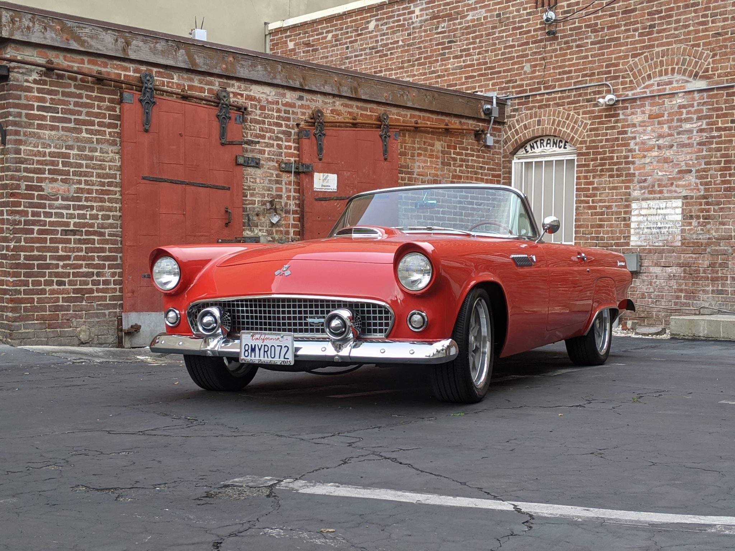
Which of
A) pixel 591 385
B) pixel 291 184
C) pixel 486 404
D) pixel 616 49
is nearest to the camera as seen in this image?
pixel 486 404

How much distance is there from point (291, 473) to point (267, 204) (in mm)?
7557

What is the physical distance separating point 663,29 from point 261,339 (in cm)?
988

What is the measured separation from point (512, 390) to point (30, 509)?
3.67m

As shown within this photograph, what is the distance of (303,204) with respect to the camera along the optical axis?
11336 mm

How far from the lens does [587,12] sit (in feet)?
44.4

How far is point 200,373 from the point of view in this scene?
19.2 ft

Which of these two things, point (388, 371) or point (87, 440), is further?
point (388, 371)

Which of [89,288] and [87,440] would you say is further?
[89,288]

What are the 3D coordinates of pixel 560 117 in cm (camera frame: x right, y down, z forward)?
(303, -247, 1387)

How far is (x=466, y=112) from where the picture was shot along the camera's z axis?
13.8 meters

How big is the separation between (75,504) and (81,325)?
6.12 m

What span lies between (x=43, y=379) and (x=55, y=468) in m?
3.11

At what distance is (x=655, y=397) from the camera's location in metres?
5.85

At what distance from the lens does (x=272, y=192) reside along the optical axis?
433 inches

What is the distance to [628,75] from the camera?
13102 millimetres

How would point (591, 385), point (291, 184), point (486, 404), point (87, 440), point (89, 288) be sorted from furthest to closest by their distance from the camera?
point (291, 184) → point (89, 288) → point (591, 385) → point (486, 404) → point (87, 440)

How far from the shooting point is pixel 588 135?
13.5 m

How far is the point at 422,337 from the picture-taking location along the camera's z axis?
4.87 meters

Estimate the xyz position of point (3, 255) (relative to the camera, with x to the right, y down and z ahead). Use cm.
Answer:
(-354, -19, 860)

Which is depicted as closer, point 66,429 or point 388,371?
point 66,429

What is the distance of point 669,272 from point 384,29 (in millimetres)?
7079

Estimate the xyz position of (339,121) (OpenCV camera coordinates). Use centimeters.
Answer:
(-37, -205, 1176)
